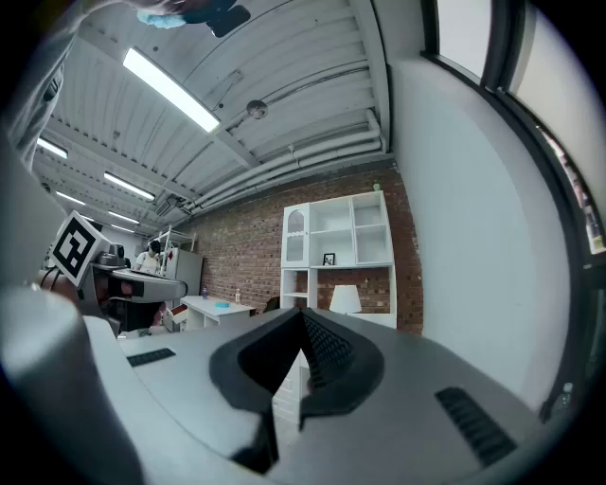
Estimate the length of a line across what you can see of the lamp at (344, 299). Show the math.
Actual size ≈ 18.5 cm
Opposite edges: (331, 299), (359, 299)
Apparent size = 359 - 331 = 28 px
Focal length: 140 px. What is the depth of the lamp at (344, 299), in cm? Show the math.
Distance from the camera = focal length · actual size / apparent size = 140 · 18.5 / 28 = 92.5 cm
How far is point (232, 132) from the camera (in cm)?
154.6
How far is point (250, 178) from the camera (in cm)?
202.7
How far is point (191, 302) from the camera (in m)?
1.578
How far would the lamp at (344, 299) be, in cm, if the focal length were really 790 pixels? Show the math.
Distance from the camera = focal length · actual size / apparent size = 790 · 18.5 / 28 = 522.0 cm
